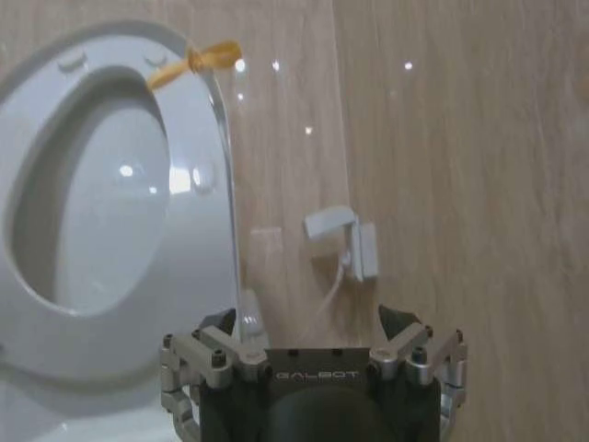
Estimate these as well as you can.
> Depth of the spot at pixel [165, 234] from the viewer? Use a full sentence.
The spot at pixel [165, 234] is at a depth of 37.2 cm.
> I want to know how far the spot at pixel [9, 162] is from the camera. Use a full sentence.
The camera is separated from the spot at pixel [9, 162] by 39.3 cm.
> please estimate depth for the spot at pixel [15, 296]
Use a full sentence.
Looking through the camera, the spot at pixel [15, 296] is about 34.6 cm away.
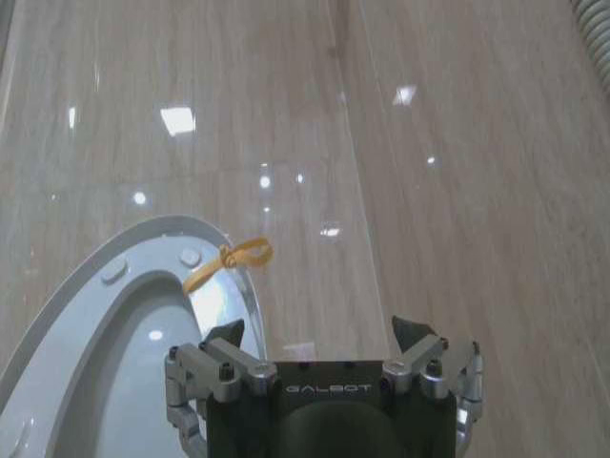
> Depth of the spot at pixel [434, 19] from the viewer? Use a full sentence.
The spot at pixel [434, 19] is at a depth of 45.5 cm.
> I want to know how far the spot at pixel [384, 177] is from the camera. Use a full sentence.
The camera is separated from the spot at pixel [384, 177] by 70.4 cm.
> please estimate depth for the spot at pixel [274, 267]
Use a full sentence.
Looking through the camera, the spot at pixel [274, 267] is about 80.6 cm away.
